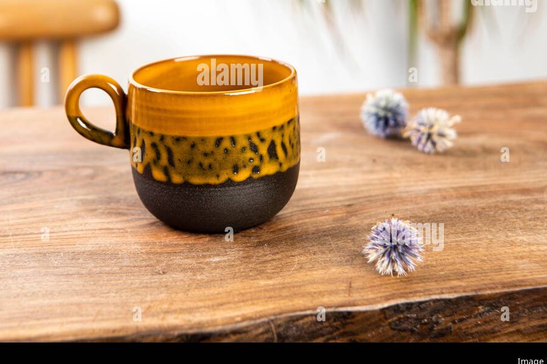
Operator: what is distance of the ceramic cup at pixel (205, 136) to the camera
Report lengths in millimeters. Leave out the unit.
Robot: 524
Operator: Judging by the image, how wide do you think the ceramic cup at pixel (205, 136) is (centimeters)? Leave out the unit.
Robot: 8.7
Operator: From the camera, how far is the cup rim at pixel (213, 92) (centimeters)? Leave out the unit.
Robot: 53.3
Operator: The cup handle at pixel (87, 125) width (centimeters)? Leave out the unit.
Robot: 3.1
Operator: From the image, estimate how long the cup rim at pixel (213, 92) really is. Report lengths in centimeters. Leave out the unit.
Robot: 8.4
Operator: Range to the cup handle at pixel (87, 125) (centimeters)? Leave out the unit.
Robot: 56.6
